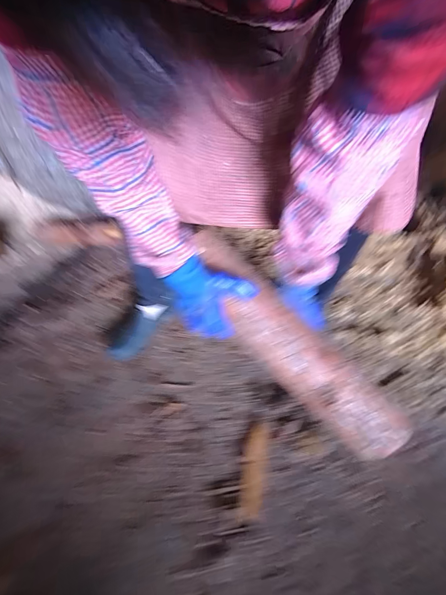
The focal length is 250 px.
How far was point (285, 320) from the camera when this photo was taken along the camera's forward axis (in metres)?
0.43

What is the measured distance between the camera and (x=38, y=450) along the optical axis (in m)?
0.48

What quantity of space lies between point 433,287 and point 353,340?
36.8 cm

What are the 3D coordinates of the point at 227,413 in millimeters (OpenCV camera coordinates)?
(10, 250, 534)

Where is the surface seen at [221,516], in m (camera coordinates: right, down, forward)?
(-0.003, 0.370, 0.417)

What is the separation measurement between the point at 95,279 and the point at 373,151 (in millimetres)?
845

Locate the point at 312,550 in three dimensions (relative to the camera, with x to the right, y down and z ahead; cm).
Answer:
(14.3, 40.2, 39.3)

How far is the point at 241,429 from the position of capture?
509mm

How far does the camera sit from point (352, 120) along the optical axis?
239 millimetres

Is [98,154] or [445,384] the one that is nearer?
[98,154]

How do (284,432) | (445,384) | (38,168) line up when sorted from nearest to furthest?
(284,432), (445,384), (38,168)

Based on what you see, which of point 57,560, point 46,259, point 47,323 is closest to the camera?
point 57,560

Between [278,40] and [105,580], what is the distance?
862 mm

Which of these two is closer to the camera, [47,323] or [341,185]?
[341,185]

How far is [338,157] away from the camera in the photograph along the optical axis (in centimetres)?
27.0

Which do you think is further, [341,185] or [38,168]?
[38,168]

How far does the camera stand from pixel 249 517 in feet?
1.36

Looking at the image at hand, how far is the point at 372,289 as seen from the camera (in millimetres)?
817

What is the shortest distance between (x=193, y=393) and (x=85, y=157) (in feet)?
1.57

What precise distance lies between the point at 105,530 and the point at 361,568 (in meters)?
0.40

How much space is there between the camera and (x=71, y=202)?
1122 mm

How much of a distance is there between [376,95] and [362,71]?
23 millimetres

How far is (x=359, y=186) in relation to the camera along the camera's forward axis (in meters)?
0.29
